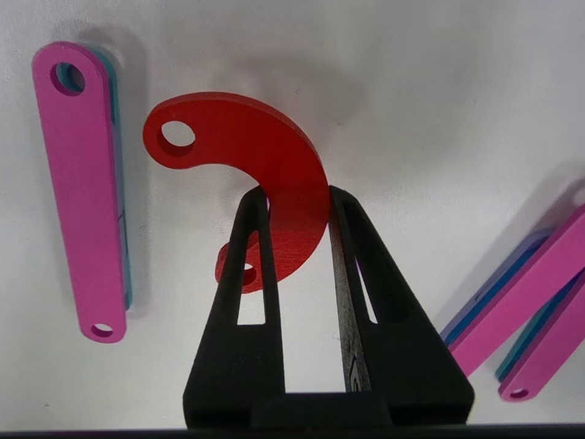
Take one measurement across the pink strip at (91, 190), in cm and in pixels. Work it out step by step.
True span ≈ 2.1 cm
Edges: (55, 197), (115, 187)
Apparent span = √((115 − 55)² + (197 − 187)²) = 61 px
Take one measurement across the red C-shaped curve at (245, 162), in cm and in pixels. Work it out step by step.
True span ≈ 6.2 cm
Edges: (178, 96), (321, 236)
Apparent span = √((321 − 178)² + (236 − 96)²) = 200 px
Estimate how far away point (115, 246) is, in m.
0.147
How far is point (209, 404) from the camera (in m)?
0.066
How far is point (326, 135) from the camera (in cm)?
13.4
